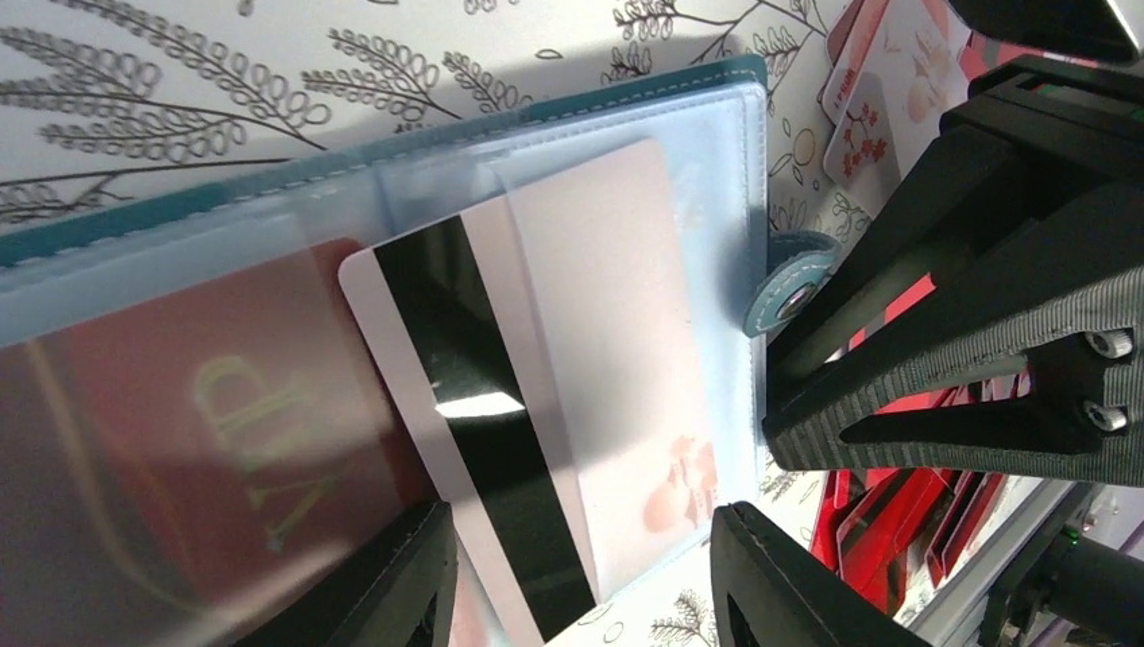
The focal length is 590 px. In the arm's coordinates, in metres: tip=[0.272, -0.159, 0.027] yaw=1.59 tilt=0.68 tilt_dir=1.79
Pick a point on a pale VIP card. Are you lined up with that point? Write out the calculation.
Pale VIP card: at (911, 84)
Spot straight below the gripper: (528, 486)
Error right in the picture ≈ 0.129 m
Error up in the picture ≈ 0.074 m
Picture right, in the arm's axes = (cos(yaw), sin(yaw)) = (cos(1.59), sin(1.59)) = (-0.019, 1.000)
Picture up, in the arm's axes = (-sin(yaw), cos(yaw)) = (-1.000, -0.019)
Move = error right × picture right + error up × picture up = 0.129 × (-0.019, 1.000) + 0.074 × (-1.000, -0.019) = (-0.076, 0.128) m
New position = tip + move = (0.272, -0.159) + (-0.076, 0.128) = (0.196, -0.031) m
Distance to move = √((-0.076)² + 0.128²) = 0.149 m
Lined up (within 0.02 m)? 0.149 ≥ 0.02, so no
